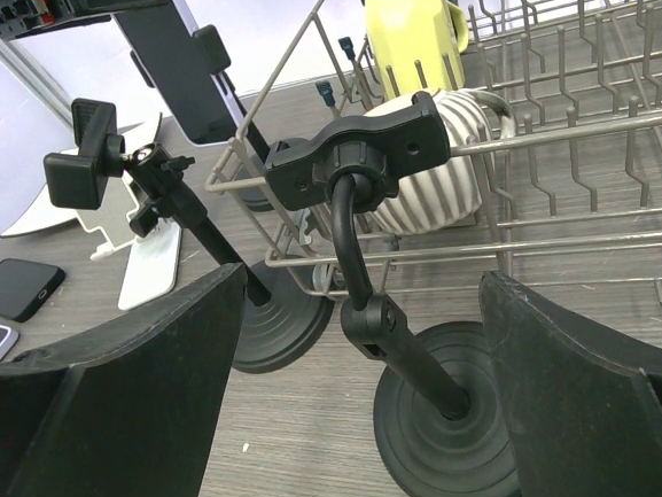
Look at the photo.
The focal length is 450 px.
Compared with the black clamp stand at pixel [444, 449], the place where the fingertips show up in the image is higher.
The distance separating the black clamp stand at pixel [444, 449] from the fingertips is 157mm.
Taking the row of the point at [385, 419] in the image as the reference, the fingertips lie above it.
